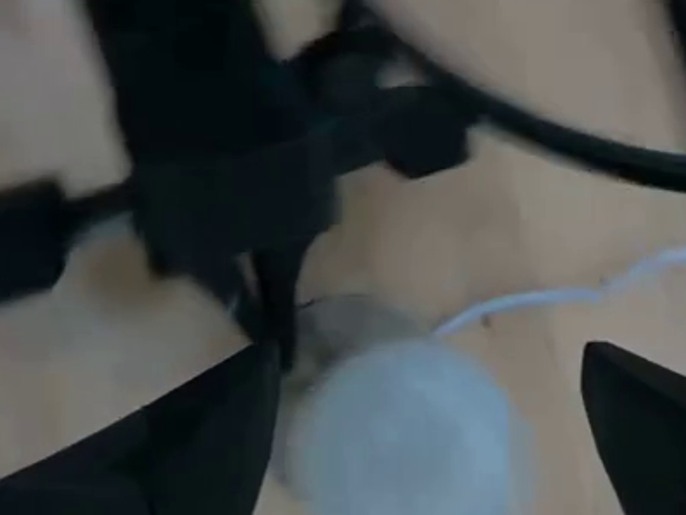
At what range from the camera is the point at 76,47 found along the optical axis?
0.904ft

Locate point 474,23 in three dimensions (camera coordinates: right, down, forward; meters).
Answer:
(0.072, -0.128, 0.302)

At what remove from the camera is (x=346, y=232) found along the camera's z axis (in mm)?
281

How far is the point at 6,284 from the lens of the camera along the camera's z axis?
17.9 centimetres

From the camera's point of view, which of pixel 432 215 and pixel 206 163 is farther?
pixel 432 215

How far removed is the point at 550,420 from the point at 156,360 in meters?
0.20

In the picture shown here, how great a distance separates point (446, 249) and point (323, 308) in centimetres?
7.0

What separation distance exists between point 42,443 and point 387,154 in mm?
199

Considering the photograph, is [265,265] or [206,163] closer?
[206,163]

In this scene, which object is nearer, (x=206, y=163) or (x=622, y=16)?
(x=206, y=163)

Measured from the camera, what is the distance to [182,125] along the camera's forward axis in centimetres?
14.4

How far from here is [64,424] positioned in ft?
0.84

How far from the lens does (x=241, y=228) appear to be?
152 millimetres

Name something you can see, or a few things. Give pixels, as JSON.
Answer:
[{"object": "bulb", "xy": [405, 450]}]

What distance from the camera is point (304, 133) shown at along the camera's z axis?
138 millimetres

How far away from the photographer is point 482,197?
292 mm

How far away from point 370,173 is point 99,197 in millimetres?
133

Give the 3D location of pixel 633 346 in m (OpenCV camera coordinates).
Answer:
(0.157, 0.048, 0.293)
